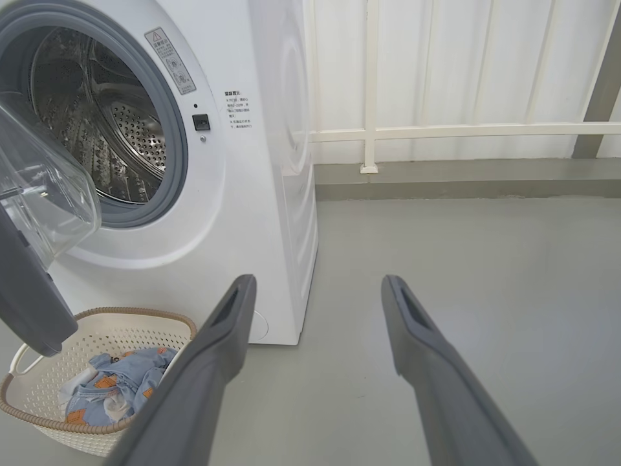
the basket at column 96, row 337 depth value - 24.1 in
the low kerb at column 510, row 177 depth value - 45.1 in
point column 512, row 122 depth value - 44.8 in
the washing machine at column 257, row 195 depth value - 18.1 in
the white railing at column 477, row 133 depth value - 44.6 in
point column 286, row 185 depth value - 20.4 in
